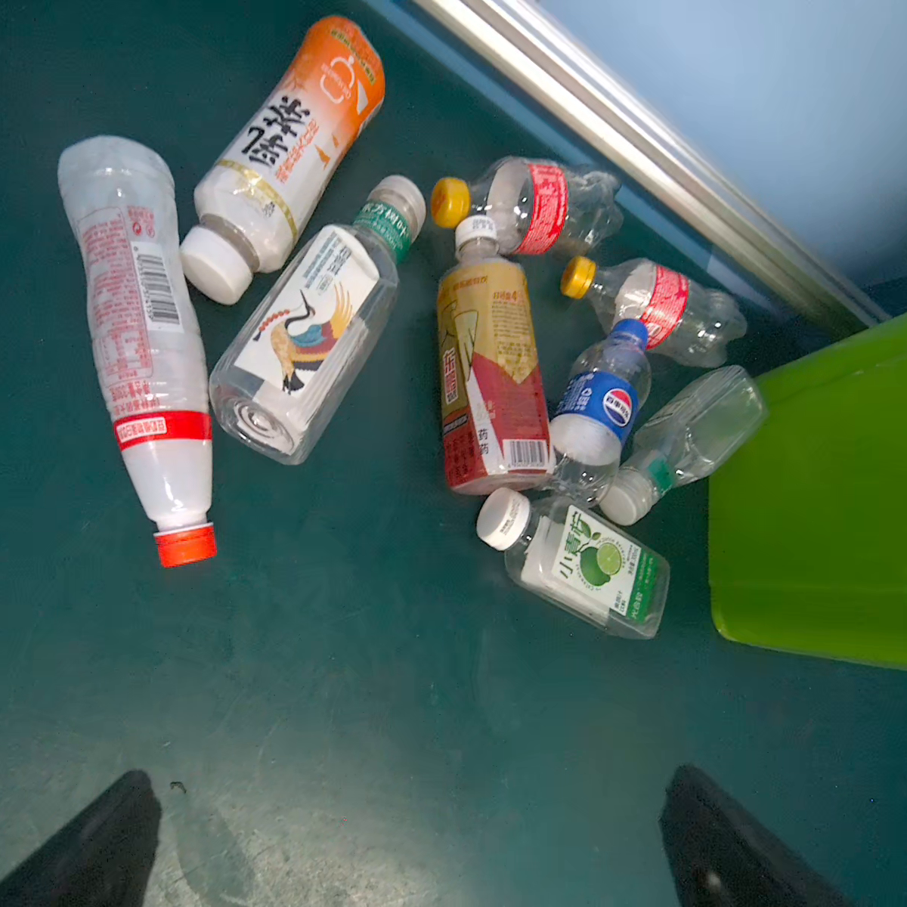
Operator: When handing tools across in bottom-to-top image order, which of the red cap seen at 185,546 or the red-printed milky bottle seen at 114,177 passes over last? Format: JSON
Robot: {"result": "the red-printed milky bottle"}
Operator: Which side should I shove the red cap seen at 185,546 from, right or left, so it slides out of the frame across the closer side edge? Format: JSON
Robot: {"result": "right"}
Operator: From the camera's view, to which side is the gripper displaced from the red-printed milky bottle seen at 114,177, left or right? Format: JSON
Robot: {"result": "right"}
